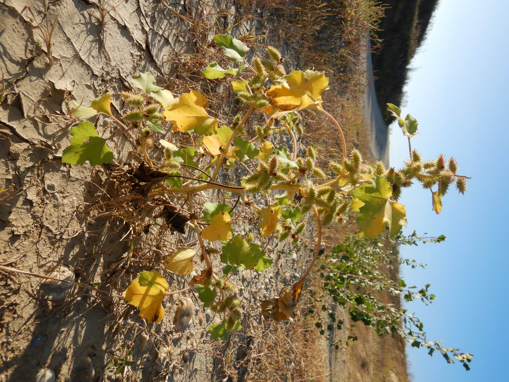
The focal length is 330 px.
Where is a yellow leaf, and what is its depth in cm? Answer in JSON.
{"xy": [297, 92], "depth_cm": 33.7}
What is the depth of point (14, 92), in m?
0.331
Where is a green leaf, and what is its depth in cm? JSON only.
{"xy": [378, 209], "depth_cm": 29.9}
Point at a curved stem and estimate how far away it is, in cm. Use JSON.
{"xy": [316, 247], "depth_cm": 34.4}
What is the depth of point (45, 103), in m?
0.356
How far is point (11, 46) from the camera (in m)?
0.329
